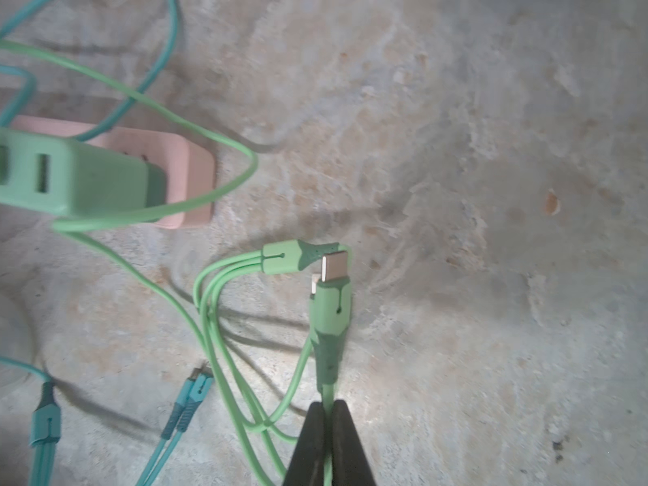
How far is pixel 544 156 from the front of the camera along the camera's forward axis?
0.433ft

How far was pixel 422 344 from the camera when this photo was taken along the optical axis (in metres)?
0.147

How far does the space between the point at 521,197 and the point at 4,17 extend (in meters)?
0.338

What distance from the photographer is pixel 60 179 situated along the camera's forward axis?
98 millimetres

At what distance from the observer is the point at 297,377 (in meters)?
0.159

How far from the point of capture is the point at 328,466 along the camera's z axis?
73 millimetres

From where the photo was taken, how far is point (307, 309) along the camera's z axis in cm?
15.9

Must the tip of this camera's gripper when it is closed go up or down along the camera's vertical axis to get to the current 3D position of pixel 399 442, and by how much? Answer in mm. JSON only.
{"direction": "down", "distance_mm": 52}

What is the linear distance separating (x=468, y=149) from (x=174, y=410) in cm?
21.4

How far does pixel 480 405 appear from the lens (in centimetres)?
14.1

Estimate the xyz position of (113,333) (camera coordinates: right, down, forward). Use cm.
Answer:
(-14.6, 5.9, 18.8)

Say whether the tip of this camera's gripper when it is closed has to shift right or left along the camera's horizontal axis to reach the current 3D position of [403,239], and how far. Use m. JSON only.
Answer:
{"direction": "right", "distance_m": 0.041}

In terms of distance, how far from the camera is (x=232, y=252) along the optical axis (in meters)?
0.167

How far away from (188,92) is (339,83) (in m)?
0.091

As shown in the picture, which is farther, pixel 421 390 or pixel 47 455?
pixel 47 455

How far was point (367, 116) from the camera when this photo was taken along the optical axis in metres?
0.148

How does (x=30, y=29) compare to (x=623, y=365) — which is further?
(x=30, y=29)

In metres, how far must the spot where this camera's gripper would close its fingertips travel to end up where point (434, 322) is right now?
0.080

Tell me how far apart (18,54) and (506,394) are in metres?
0.362

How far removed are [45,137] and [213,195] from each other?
0.218 feet

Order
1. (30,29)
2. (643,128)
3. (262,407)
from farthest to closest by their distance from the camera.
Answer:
(30,29) > (262,407) > (643,128)

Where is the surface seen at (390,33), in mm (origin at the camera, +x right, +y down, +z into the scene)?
(34, -99, 144)

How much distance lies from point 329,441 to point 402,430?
9.6 cm

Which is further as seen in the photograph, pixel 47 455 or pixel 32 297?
pixel 32 297

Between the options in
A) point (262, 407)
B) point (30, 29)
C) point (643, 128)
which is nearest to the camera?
point (643, 128)

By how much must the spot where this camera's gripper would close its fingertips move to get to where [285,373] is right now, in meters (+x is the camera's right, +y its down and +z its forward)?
(-0.025, 0.019, 0.071)

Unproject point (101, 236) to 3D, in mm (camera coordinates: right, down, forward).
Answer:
(-150, -4, 185)
